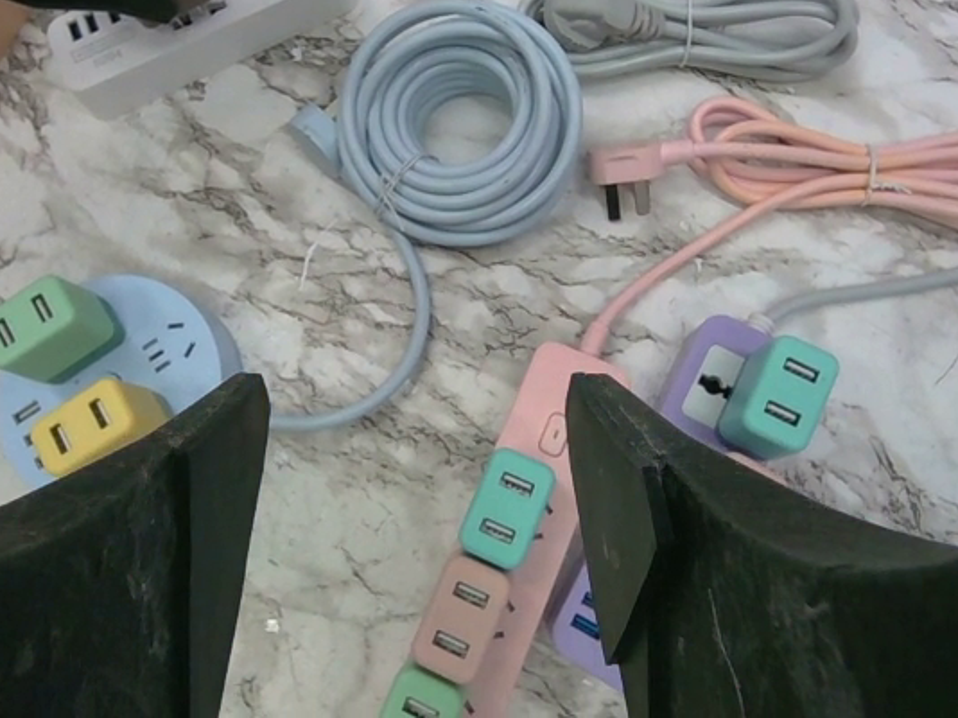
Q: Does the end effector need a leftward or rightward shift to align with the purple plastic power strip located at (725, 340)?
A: Right!
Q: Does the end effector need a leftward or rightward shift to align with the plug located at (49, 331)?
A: Left!
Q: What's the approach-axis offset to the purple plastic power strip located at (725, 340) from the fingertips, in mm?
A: About 115 millimeters.
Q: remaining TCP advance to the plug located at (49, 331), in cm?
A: Close to 11 centimeters.
